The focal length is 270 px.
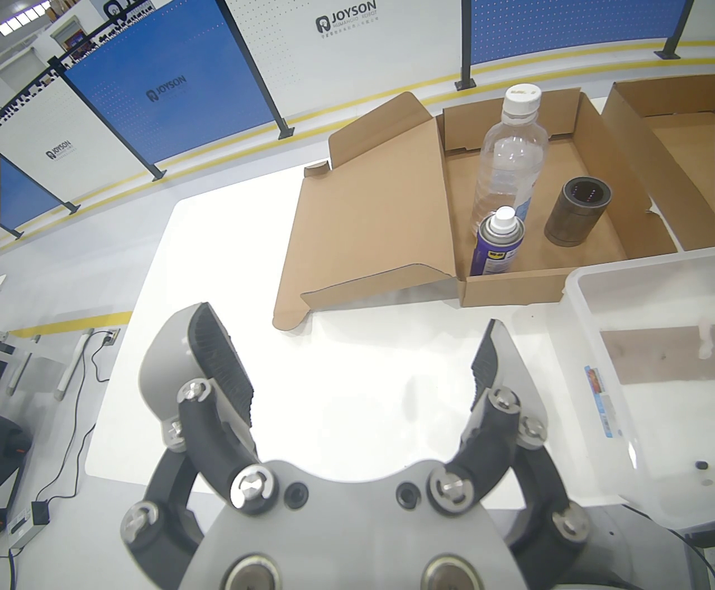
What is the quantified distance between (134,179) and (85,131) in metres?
0.59

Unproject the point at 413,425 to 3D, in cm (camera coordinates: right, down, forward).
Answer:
(7.0, 13.4, 29.8)

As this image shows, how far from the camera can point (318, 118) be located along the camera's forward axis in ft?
7.27

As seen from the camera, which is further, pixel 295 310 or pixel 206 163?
pixel 206 163

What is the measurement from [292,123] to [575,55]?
217.8 centimetres

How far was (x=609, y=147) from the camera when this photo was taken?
12.65 inches

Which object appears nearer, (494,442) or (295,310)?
(494,442)

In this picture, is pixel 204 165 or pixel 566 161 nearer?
pixel 566 161

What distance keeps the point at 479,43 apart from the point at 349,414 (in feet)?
8.31

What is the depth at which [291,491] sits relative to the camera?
0.200 feet

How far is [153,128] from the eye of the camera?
2.30m

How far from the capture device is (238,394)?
0.351 feet

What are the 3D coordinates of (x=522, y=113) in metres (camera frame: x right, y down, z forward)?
(0.150, -0.168, 0.222)

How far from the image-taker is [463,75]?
72.28 inches

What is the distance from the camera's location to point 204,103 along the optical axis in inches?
83.32

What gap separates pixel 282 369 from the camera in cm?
37.4

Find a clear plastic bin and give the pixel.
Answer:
[582,291]

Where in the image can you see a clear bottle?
(511, 161)

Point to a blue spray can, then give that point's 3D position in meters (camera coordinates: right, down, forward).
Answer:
(497, 243), at (0.148, -0.062, 0.265)

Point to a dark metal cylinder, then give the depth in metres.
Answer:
(577,212), 0.287 metres

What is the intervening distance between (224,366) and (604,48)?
295.9 centimetres
